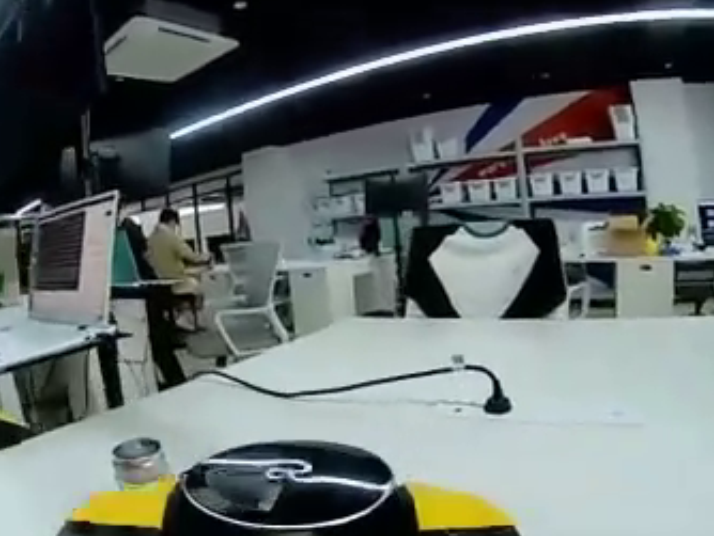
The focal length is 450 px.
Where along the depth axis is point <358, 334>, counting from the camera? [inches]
43.4 inches.
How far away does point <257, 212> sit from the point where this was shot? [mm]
6152 millimetres.
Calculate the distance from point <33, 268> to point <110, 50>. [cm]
259.0 centimetres.
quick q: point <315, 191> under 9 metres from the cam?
Yes.
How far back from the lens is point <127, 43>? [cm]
258.9 centimetres.
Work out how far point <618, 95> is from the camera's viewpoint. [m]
4.273 metres.
